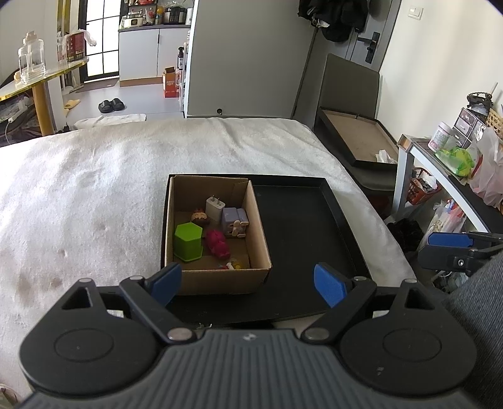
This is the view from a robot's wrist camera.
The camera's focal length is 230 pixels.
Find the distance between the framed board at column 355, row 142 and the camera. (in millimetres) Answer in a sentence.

The framed board at column 355, row 142 has a depth from the camera of 866 millimetres.

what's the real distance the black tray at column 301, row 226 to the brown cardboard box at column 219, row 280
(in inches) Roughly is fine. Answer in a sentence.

From the black tray at column 301, row 226 to the brown cardboard box at column 219, row 280 it is 10 inches.

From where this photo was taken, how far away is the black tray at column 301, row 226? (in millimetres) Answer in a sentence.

The distance between the lens and the black tray at column 301, row 226 is 506 millimetres.

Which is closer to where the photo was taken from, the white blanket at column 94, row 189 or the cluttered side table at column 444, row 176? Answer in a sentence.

Comparing the white blanket at column 94, row 189 with the cluttered side table at column 444, row 176, the nearer to the camera is the cluttered side table.

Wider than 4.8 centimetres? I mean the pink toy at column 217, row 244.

No

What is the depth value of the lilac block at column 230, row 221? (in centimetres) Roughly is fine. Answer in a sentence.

The distance between the lens and the lilac block at column 230, row 221 is 42 centimetres.

